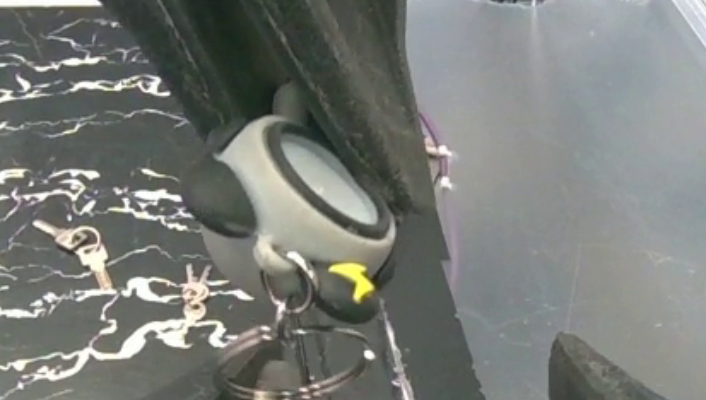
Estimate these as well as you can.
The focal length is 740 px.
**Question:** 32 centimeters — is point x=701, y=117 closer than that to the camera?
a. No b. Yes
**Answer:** a. No

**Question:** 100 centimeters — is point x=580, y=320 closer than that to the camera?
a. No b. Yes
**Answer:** b. Yes

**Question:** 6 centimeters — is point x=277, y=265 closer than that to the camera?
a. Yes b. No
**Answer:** b. No

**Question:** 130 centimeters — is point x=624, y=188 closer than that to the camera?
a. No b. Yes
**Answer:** b. Yes

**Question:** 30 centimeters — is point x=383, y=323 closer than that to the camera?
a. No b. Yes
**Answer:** a. No

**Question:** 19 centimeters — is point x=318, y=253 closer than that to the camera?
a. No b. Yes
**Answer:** b. Yes

